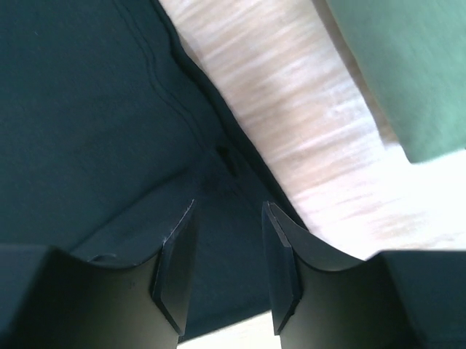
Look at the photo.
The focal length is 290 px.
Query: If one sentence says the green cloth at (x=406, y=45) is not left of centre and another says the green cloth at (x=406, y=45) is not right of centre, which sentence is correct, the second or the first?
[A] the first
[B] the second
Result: A
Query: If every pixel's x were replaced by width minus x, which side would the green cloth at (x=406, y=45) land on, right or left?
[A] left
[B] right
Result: A
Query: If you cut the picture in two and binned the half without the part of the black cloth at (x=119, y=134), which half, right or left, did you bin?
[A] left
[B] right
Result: B
